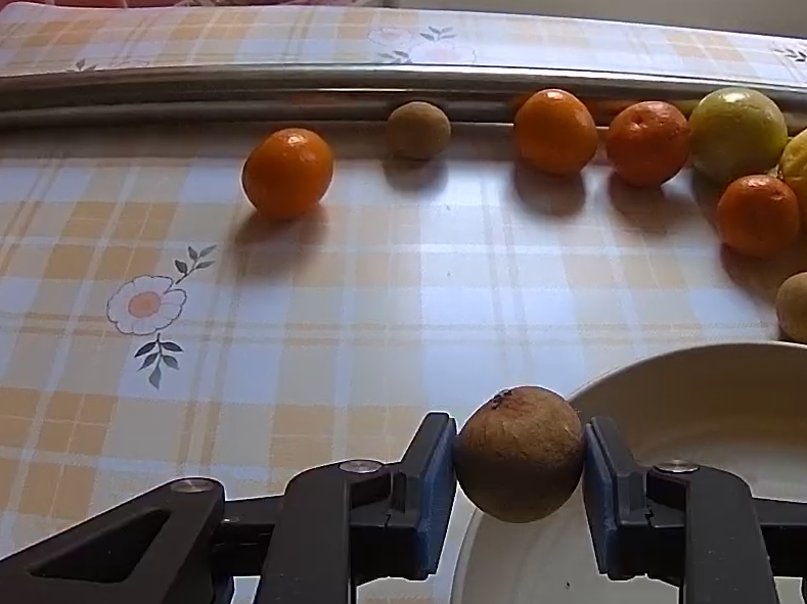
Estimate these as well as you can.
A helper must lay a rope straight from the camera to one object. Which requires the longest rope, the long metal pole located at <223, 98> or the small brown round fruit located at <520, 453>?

the long metal pole

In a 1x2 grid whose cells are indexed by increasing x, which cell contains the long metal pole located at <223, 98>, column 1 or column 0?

column 0

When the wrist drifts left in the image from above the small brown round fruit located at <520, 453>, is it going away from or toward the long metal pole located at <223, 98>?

toward

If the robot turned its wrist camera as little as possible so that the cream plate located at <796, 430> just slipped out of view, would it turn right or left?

left

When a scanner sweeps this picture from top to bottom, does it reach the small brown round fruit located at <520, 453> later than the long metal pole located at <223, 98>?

yes

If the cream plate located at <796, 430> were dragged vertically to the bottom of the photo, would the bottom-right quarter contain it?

yes

